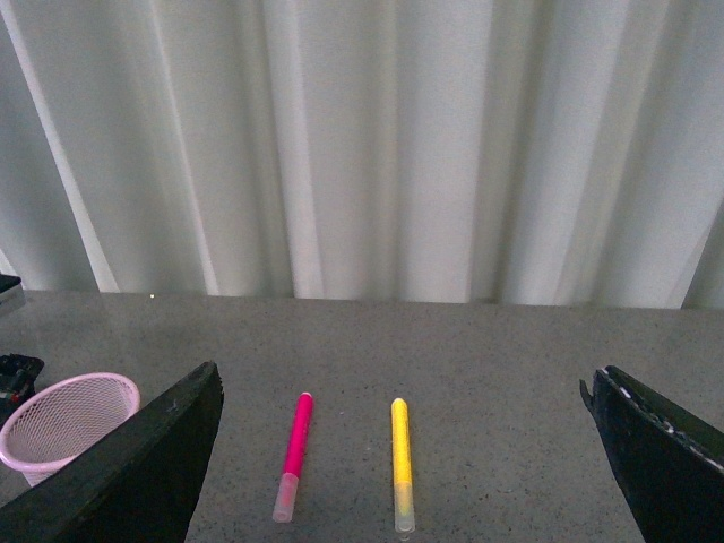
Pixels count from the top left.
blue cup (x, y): not in the image
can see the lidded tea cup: no
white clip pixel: not in this picture
